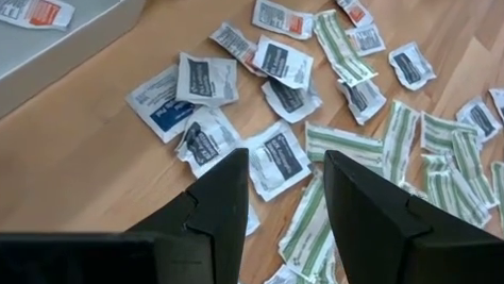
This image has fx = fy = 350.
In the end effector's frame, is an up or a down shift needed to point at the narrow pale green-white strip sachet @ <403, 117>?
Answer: down
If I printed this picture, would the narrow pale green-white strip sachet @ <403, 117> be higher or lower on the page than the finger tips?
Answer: higher
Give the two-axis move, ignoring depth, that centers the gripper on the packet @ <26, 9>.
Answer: 7.2 inches left / 1.6 inches up
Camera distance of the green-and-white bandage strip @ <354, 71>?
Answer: approx. 13.7 inches
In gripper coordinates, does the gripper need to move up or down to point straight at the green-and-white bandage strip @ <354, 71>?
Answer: down
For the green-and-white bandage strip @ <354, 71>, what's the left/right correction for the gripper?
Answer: 3.4 inches right
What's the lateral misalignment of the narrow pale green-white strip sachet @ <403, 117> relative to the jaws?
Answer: 5.6 inches right
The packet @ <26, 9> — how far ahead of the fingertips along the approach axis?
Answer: approx. 6.5 inches
